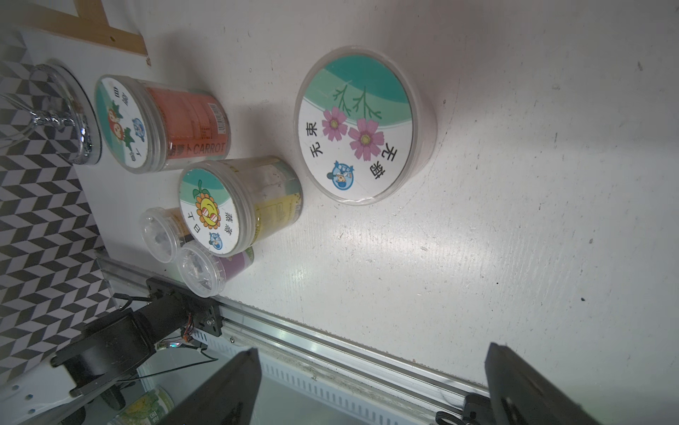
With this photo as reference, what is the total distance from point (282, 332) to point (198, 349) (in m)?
0.25

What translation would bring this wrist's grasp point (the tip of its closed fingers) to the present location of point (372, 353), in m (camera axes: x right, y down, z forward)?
(0.017, 0.105, 0.208)

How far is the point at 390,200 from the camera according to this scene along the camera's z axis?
0.764ft

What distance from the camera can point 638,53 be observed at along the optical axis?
5.65 inches

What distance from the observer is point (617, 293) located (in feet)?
0.60

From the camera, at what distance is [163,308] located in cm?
40.0

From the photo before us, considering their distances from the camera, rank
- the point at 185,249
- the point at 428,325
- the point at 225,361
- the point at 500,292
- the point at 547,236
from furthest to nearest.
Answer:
the point at 225,361, the point at 185,249, the point at 428,325, the point at 500,292, the point at 547,236

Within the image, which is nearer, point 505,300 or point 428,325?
point 505,300

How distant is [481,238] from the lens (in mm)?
211

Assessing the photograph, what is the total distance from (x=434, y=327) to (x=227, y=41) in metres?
0.36

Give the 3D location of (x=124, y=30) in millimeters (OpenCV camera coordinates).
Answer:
(-273, -209, 276)

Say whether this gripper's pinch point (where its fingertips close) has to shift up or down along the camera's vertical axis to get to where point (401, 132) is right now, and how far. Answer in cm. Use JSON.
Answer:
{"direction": "up", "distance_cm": 9.7}

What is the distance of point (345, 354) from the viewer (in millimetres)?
320

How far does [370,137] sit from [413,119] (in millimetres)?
25

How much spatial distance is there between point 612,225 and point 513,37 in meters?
0.14

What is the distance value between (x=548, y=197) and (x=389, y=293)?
16.7 centimetres

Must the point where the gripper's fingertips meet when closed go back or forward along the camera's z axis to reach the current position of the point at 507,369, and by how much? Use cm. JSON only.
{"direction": "back", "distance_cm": 1.9}

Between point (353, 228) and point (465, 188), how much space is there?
0.12 meters

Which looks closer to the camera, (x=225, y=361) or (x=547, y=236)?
(x=547, y=236)

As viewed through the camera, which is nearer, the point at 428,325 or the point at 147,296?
the point at 428,325

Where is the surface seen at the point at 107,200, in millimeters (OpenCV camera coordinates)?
(-470, -39, 442)

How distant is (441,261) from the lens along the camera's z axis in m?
0.23

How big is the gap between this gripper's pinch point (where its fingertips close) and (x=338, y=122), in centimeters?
11.6

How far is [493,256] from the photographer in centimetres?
21.2

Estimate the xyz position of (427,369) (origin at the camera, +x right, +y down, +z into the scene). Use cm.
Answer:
(8.0, 16.1, 27.9)

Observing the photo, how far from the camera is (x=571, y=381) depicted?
0.22m

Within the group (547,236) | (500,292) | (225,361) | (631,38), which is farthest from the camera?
(225,361)
